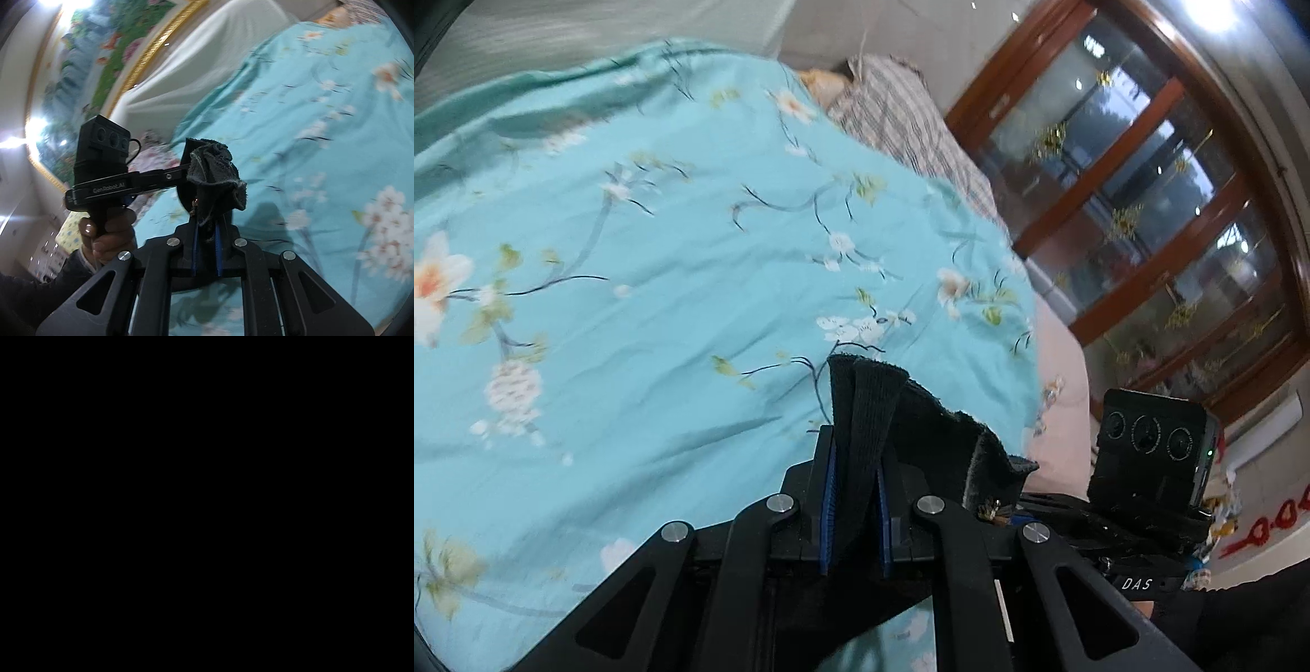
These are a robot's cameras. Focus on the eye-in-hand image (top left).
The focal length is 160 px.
Is it the case that the gold-framed painting located at (103, 51) is closer to the camera than the floral sheet located at (324, 129)?
=> no
Give an estimate of the distance between the floral sheet located at (324, 129) and the gold-framed painting located at (103, 51).
=> roughly 104.7 cm
Find the distance between pixel (236, 65) and pixel (271, 112).
=> Just about 38.3 cm.
Is pixel (205, 219) nearer to the camera than pixel (84, 104), or the other way round?
=> The closer one is pixel (205, 219).
Are the camera and pixel (271, 112) separated by more than 20 cm?
=> yes
